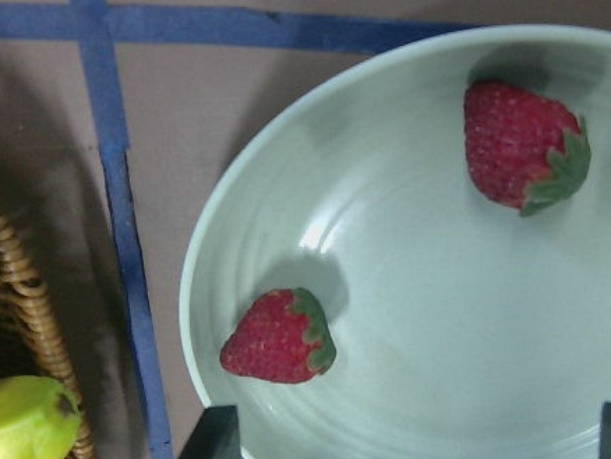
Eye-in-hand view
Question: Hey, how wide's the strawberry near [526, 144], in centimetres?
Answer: 3.2

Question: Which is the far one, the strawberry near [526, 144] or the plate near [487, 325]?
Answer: plate

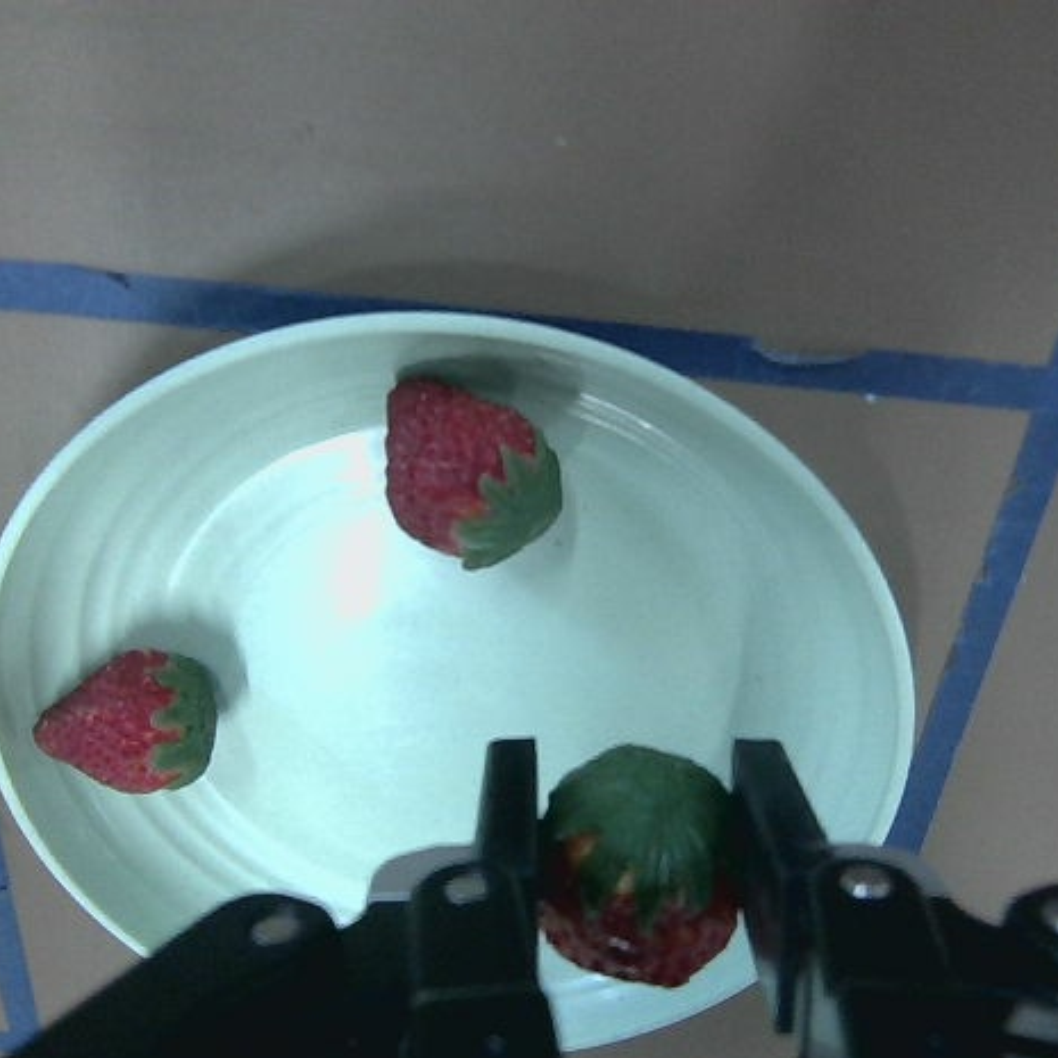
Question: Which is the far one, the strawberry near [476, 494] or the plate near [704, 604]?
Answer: plate

